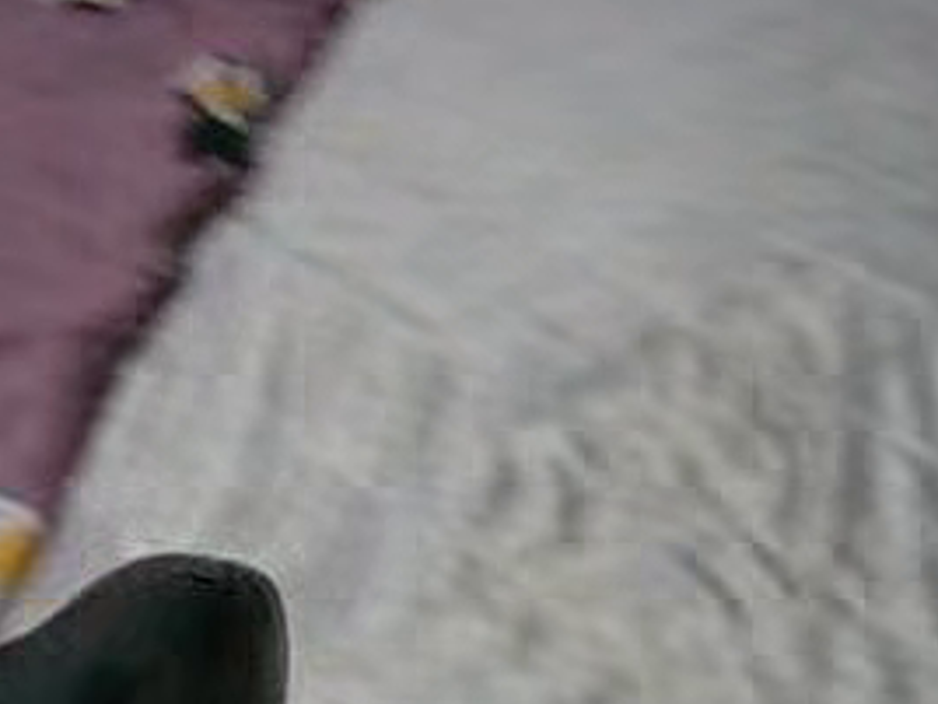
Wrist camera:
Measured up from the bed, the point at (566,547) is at zero centimetres.
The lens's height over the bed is forty centimetres.
